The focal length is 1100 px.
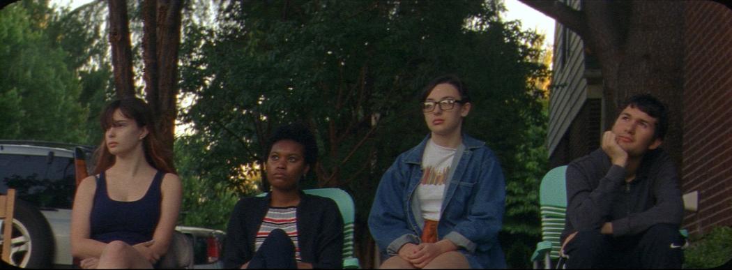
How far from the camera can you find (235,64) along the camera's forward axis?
1395 centimetres

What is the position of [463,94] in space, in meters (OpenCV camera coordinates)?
(0.50, -0.21, 5.65)

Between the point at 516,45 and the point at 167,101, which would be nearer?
the point at 167,101

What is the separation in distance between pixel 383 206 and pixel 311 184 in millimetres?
10575

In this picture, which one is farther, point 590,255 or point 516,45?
point 516,45

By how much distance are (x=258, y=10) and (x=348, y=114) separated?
1.99m

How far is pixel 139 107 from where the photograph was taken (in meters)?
5.48

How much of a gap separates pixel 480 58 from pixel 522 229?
15.2m

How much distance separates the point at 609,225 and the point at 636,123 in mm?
565

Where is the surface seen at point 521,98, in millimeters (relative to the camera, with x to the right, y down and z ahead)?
(2484, -592, 17609)

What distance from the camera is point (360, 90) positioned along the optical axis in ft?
52.0

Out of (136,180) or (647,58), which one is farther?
(647,58)

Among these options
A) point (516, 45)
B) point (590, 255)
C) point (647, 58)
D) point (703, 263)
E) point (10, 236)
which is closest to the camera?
point (590, 255)

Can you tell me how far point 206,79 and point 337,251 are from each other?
985 centimetres

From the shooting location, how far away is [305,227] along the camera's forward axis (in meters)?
5.50

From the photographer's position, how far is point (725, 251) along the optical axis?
7328 millimetres

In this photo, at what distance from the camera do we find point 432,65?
15273 millimetres

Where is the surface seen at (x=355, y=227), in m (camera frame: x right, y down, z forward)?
(-0.16, 1.45, 17.14)

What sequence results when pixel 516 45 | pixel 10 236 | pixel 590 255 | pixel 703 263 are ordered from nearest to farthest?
pixel 590 255, pixel 10 236, pixel 703 263, pixel 516 45

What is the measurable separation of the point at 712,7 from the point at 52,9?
3421 centimetres

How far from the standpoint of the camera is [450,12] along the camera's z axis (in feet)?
53.5

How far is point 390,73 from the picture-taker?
15297mm

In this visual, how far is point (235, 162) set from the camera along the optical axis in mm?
16594
